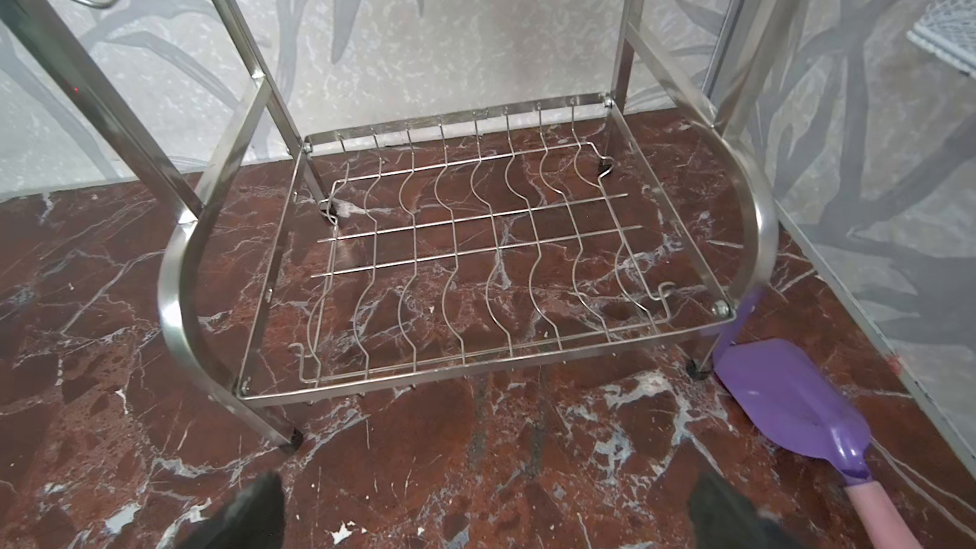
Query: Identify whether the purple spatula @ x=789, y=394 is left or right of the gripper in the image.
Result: right
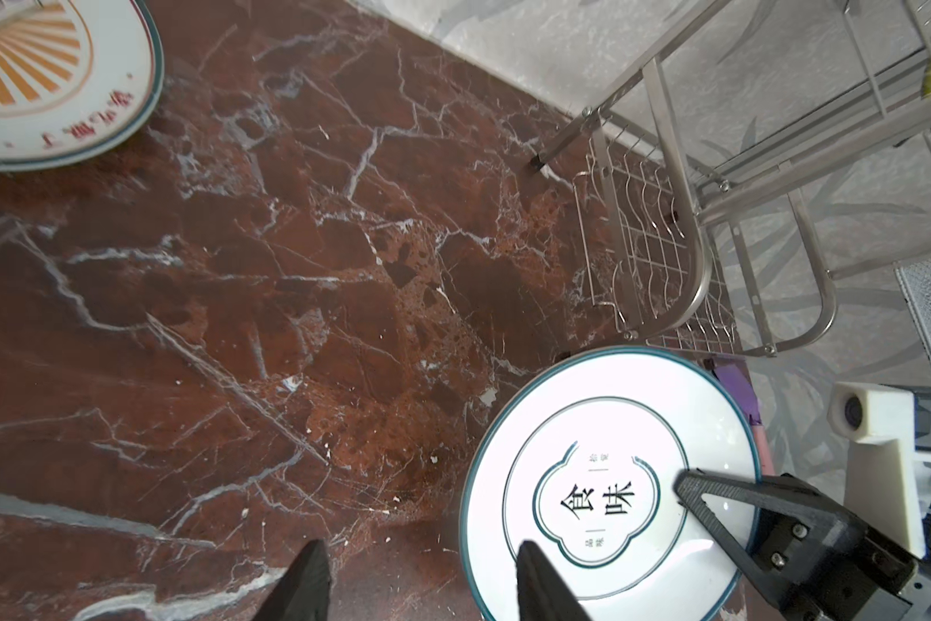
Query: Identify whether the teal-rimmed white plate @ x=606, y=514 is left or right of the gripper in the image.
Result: right
